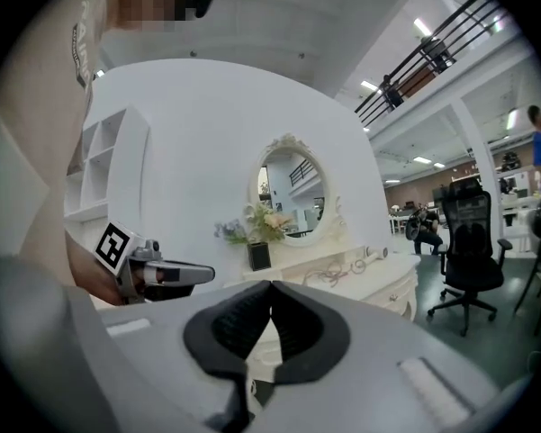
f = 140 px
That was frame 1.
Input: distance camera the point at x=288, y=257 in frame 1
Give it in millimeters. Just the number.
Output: 763
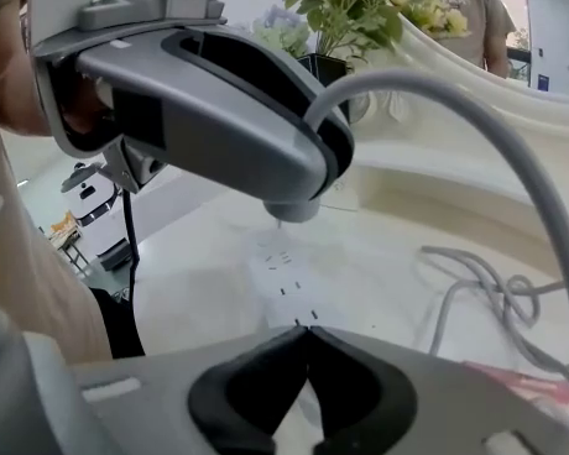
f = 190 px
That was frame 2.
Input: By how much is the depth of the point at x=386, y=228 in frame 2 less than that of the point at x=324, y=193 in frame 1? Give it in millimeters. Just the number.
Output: 673
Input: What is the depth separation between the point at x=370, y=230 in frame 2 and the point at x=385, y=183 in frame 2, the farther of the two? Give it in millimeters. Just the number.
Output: 68
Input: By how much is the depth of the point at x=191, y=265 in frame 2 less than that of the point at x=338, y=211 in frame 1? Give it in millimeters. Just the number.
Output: 604
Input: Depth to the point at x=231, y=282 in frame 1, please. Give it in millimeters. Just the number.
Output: 722
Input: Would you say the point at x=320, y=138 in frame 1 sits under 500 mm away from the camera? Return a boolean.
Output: False
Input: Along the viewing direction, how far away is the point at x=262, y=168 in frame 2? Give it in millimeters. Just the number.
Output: 66
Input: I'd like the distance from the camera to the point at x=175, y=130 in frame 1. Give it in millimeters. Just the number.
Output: 742
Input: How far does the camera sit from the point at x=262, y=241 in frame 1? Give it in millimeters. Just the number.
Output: 677
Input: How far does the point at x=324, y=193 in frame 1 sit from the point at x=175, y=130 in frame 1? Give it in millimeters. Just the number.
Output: 1141
